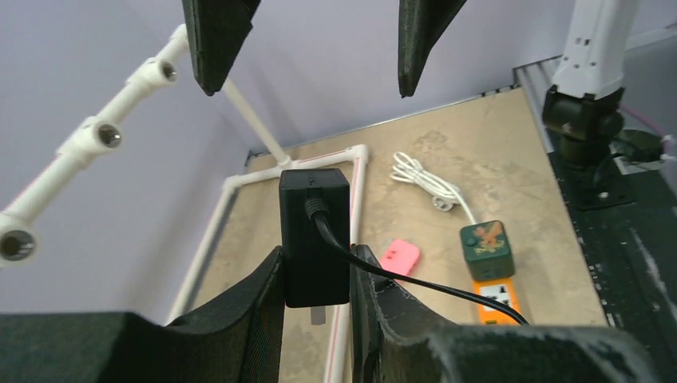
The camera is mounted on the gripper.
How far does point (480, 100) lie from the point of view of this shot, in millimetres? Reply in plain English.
Along the camera's viewing axis, point (480, 100) is 744 mm out.

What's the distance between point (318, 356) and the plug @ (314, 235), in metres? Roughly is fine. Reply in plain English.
Measured in 3D, the distance from point (318, 356) to the plug @ (314, 235) is 0.47 m.

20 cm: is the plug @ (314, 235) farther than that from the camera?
no

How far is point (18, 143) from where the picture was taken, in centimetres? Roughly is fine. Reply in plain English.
Point (18, 143) is at a depth of 53 cm.

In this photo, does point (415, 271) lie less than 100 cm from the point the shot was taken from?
yes

